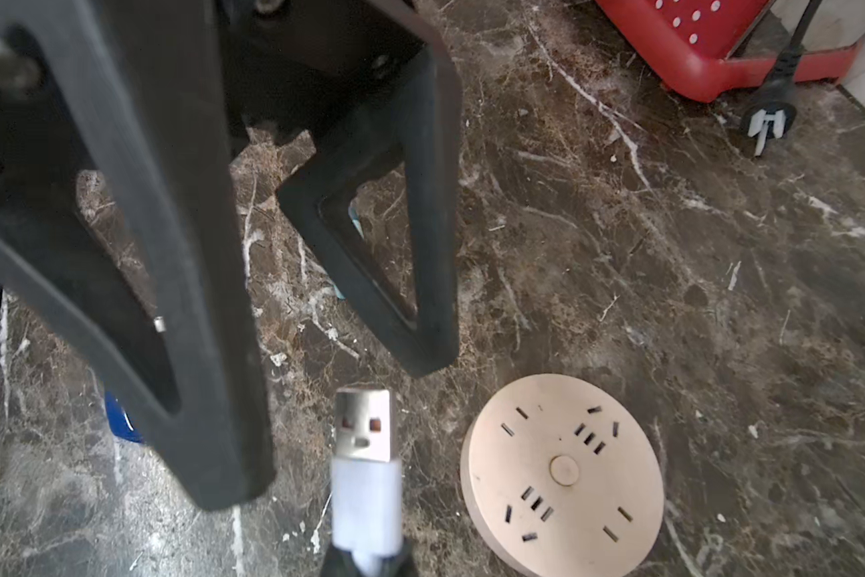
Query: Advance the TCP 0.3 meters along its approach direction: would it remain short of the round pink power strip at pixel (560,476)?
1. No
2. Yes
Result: 1.
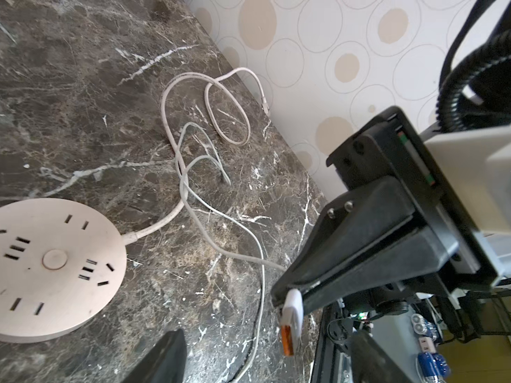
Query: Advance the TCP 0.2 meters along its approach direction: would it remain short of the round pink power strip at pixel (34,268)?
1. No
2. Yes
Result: 1.
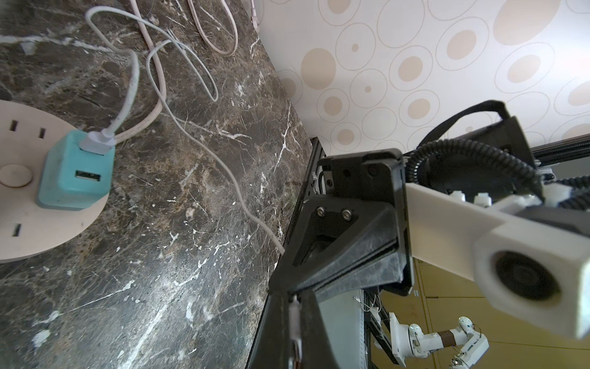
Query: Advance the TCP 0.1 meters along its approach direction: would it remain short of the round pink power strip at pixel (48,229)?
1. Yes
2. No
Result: 2.
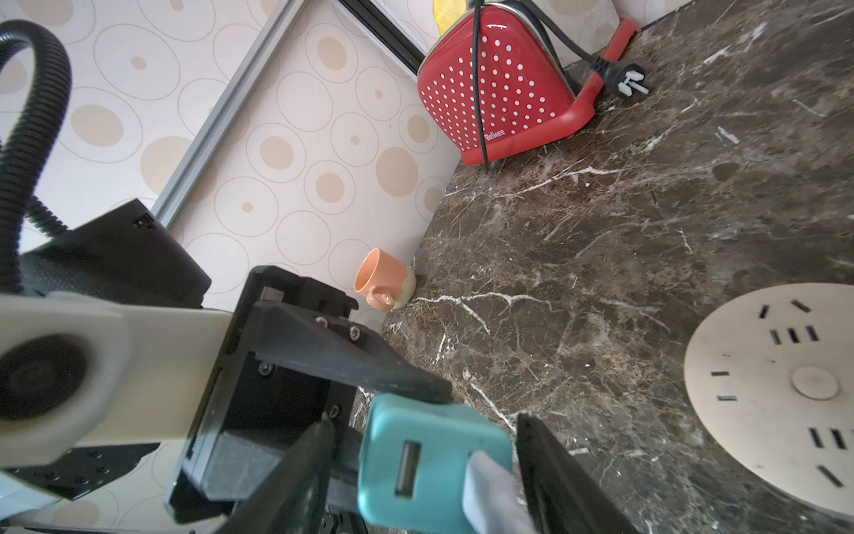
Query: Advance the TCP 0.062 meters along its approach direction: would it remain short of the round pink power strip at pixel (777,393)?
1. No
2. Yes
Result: 1.
